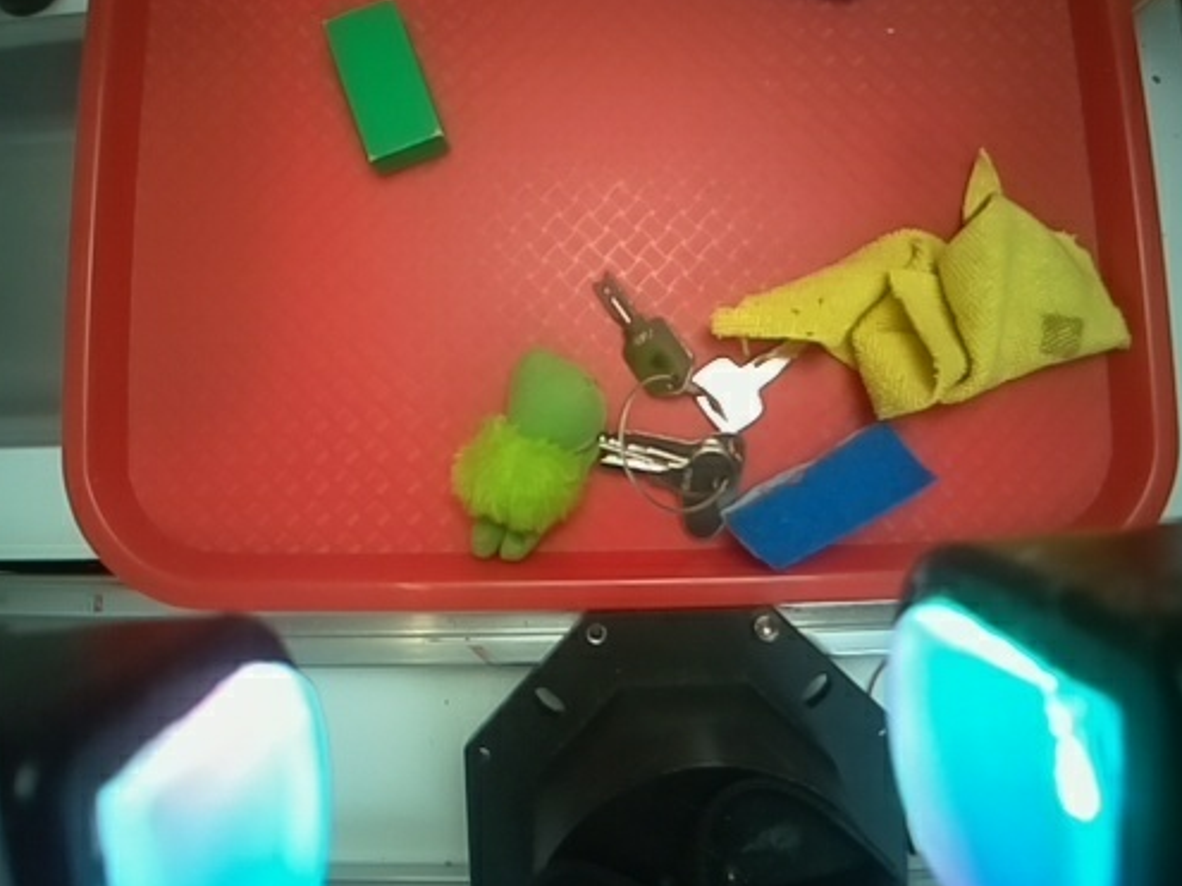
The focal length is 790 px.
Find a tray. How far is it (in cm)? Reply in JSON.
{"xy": [693, 120], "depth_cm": 31.5}
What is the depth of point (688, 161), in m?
0.313
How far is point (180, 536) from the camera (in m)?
0.301
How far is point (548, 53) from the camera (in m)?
0.316
